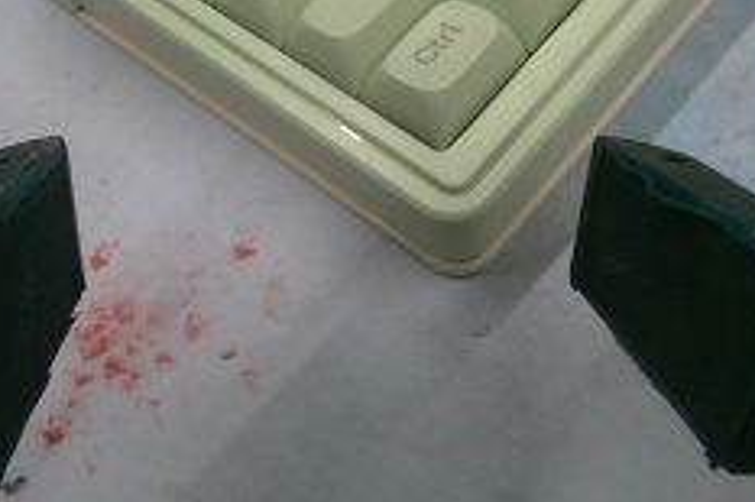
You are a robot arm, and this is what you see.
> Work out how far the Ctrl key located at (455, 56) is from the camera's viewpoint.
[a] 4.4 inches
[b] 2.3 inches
[a]
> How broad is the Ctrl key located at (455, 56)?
0.9 inches
